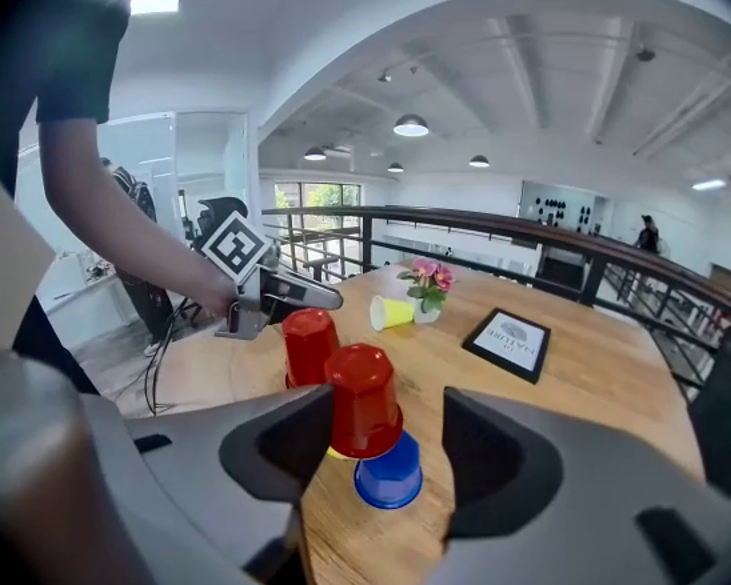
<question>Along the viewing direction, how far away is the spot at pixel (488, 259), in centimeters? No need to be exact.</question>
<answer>I'd say 476 cm.</answer>
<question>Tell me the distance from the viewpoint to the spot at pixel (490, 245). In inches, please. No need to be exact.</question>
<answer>Depth: 188 in.</answer>
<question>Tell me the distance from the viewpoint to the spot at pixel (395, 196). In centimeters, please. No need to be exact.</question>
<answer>Roughly 615 cm.</answer>
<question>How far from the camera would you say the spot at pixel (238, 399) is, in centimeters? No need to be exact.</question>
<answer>The spot at pixel (238, 399) sits about 27 cm away.</answer>
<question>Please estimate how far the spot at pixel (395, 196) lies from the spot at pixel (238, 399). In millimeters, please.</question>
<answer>It comes to 6844 mm.</answer>
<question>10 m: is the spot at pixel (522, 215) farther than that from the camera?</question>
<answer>nope</answer>
